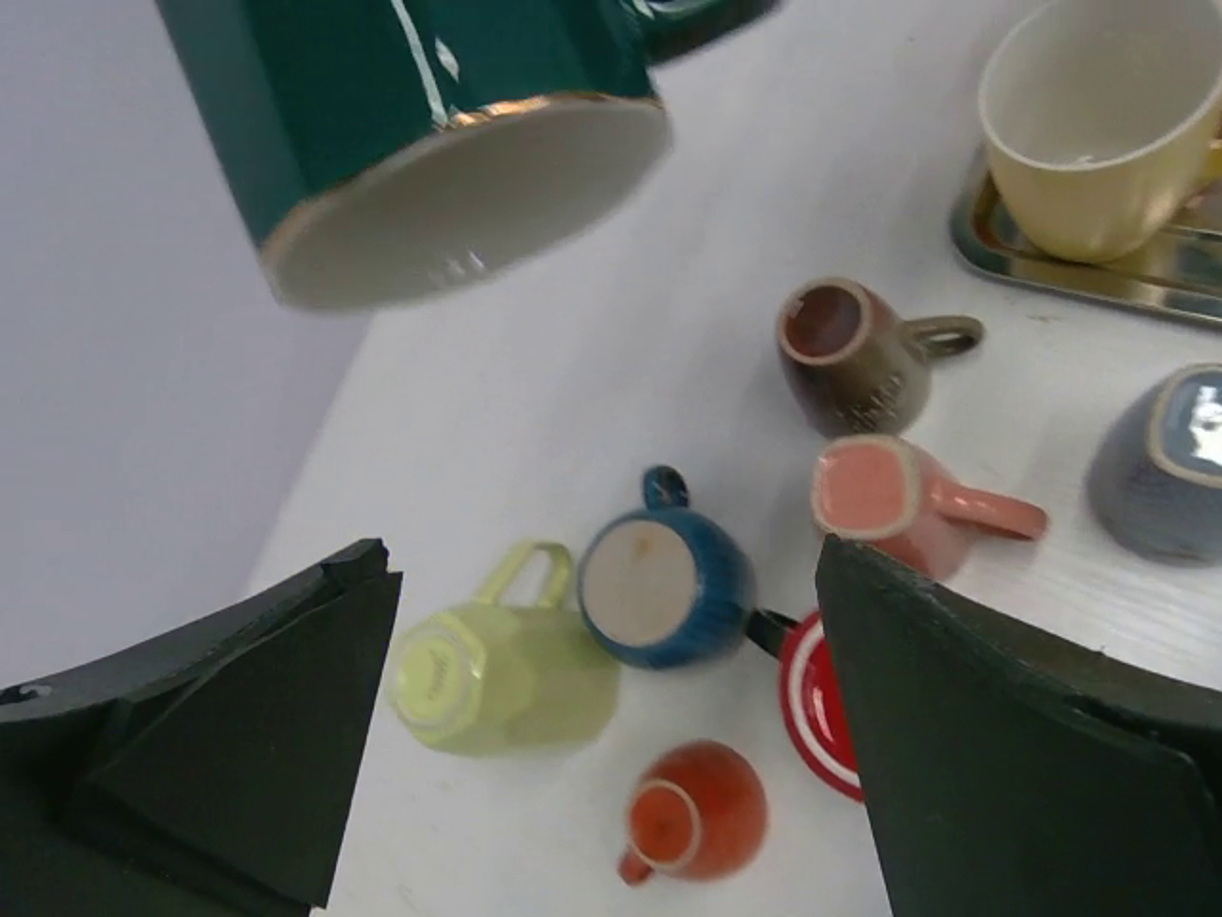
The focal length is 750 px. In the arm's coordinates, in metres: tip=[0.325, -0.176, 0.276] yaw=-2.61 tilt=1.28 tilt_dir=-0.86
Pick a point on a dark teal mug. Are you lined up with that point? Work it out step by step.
Dark teal mug: at (409, 144)
Going straight down, the gripper lands at: (879, 662)
Gap right in the image ≈ 0.000 m
Gap up in the image ≈ 0.053 m
Image right, in the arm's axes = (cos(yaw), sin(yaw)) = (cos(-2.61), sin(-2.61)) = (-0.862, -0.507)
Image up, in the arm's axes = (-sin(yaw), cos(yaw)) = (0.507, -0.862)
Move = gap right · image right + gap up · image up = 0.000 · (-0.862, -0.507) + 0.053 · (0.507, -0.862) = (0.027, -0.046) m
Goal = tip + move = (0.325, -0.176) + (0.027, -0.046) = (0.352, -0.222) m
Length of the move = √(0.027² + (-0.046)²) = 0.053 m
Lined up (within 0.02 m)? 0.053 ≥ 0.02, so no
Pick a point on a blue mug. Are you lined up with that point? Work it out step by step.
Blue mug: at (663, 577)
Going straight down, the gripper lands at: (879, 662)
Gap right in the image ≈ -0.083 m
Gap up in the image ≈ 0.038 m
Image right, in the arm's axes = (cos(yaw), sin(yaw)) = (cos(-2.61), sin(-2.61)) = (-0.862, -0.507)
Image up, in the arm's axes = (-sin(yaw), cos(yaw)) = (0.507, -0.862)
Move = gap right · image right + gap up · image up = -0.083 · (-0.862, -0.507) + 0.038 · (0.507, -0.862) = (0.091, 0.009) m
Goal = tip + move = (0.325, -0.176) + (0.091, 0.009) = (0.416, -0.167) m
Length of the move = √(0.091² + 0.009²) = 0.091 m
Lined up (within 0.02 m)? 0.091 ≥ 0.02, so no
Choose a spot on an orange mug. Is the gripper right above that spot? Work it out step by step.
Orange mug: at (697, 810)
Going straight down, the gripper lands at: (879, 662)
Gap right in the image ≈ -0.075 m
Gap up in the image ≈ -0.065 m
Image right, in the arm's axes = (cos(yaw), sin(yaw)) = (cos(-2.61), sin(-2.61)) = (-0.862, -0.507)
Image up, in the arm's axes = (-sin(yaw), cos(yaw)) = (0.507, -0.862)
Move = gap right · image right + gap up · image up = -0.075 · (-0.862, -0.507) + (-0.065) · (0.507, -0.862) = (0.032, 0.094) m
Goal = tip + move = (0.325, -0.176) + (0.032, 0.094) = (0.357, -0.082) m
Length of the move = √(0.032² + 0.094²) = 0.099 m
Lined up (within 0.02 m)? 0.099 ≥ 0.02, so no
